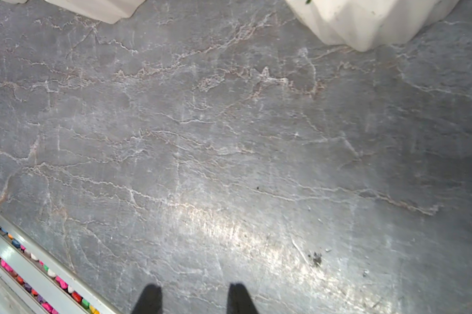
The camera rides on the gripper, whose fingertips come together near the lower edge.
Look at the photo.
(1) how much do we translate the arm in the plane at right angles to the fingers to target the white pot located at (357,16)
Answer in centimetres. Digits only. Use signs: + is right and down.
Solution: (6, -6)
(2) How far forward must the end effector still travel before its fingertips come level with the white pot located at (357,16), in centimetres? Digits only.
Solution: 7
